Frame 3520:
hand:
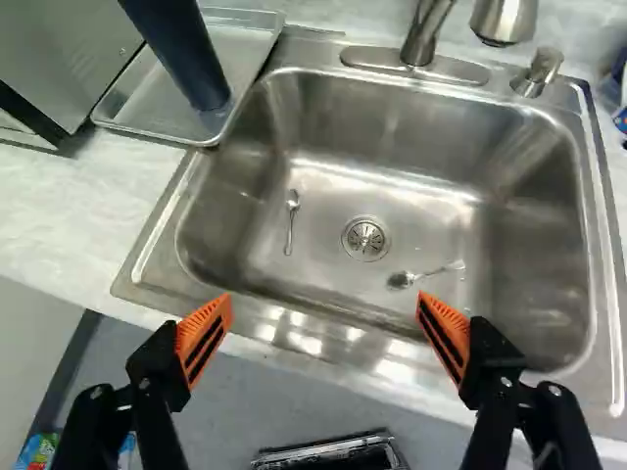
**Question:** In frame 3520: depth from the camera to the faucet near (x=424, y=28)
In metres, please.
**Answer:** approximately 0.334 metres

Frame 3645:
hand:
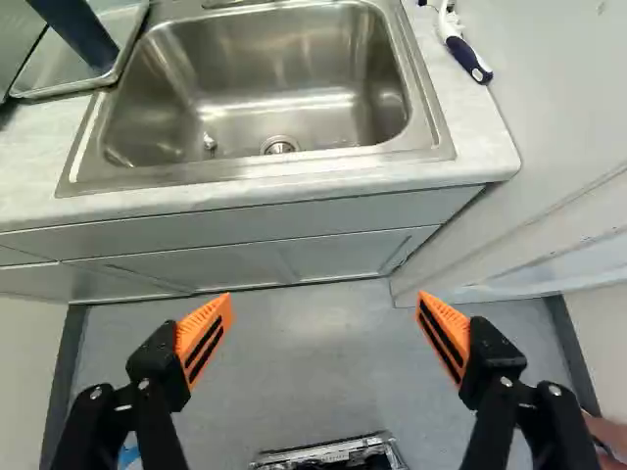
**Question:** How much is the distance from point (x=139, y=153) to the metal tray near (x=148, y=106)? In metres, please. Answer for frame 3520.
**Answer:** approximately 0.099 metres

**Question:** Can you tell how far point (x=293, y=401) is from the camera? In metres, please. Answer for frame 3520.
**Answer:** approximately 1.004 metres

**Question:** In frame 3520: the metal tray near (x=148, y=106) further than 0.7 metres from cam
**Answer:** no

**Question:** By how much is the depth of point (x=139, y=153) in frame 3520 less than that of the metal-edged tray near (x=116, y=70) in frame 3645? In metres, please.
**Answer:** 0.062 metres

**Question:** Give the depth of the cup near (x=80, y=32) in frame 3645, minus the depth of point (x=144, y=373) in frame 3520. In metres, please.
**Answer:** 0.297 metres

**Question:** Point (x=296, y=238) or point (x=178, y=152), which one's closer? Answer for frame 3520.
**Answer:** point (x=178, y=152)

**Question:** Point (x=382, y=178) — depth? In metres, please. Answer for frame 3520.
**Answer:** approximately 0.563 metres

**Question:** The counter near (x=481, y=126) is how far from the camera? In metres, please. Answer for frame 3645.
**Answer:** approximately 0.371 metres

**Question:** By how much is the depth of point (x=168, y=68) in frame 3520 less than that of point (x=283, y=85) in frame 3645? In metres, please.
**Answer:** 0.314 metres

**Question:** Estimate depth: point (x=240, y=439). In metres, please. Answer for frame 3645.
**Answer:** approximately 0.964 metres

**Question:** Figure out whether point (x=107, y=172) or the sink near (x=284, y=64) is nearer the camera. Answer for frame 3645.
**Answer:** point (x=107, y=172)

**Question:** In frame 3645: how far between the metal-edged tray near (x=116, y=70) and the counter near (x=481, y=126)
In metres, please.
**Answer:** approximately 0.665 metres

